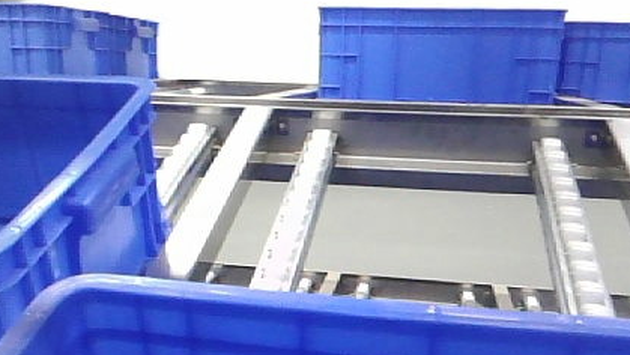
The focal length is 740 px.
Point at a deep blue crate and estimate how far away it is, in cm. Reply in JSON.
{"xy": [415, 54], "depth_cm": 137.3}
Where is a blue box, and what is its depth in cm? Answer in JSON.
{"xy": [17, 178], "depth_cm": 78.3}
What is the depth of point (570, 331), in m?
0.37
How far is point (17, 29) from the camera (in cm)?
146.6
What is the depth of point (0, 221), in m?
0.81
